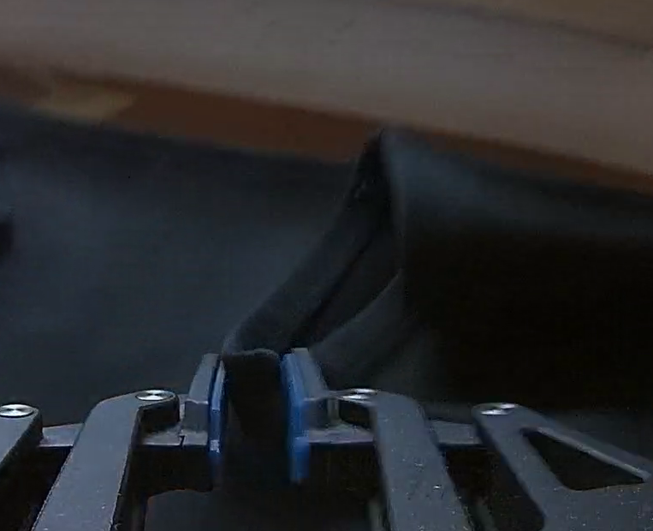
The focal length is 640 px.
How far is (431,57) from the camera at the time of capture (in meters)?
0.377

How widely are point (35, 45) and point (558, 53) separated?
1.299ft

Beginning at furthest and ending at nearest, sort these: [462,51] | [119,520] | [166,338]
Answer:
[462,51], [166,338], [119,520]

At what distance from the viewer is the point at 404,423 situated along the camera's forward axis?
0.087 m

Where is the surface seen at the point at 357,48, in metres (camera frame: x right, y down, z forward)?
(0.021, -0.137, 0.389)

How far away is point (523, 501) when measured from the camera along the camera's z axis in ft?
0.234

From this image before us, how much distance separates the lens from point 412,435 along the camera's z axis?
0.084 meters

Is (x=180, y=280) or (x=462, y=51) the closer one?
(x=180, y=280)

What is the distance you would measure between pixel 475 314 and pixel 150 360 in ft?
0.315

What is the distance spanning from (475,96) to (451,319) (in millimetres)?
237

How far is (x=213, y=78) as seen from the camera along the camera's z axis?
432 millimetres

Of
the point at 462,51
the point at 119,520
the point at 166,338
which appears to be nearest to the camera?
the point at 119,520

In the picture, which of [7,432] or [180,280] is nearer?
[7,432]

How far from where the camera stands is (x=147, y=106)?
41.2cm

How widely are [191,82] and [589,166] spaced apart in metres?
0.279

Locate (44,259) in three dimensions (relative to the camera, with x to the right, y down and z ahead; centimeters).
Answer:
(-10.2, -0.1, 21.5)

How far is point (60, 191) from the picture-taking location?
249mm

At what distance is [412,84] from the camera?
390 millimetres

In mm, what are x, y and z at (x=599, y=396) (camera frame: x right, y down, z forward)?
(81, 39, 174)

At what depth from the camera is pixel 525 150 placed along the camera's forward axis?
0.380 metres

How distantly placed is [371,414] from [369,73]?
1.105 ft

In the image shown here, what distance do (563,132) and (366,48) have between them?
0.135 m

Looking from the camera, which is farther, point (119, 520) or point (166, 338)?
point (166, 338)
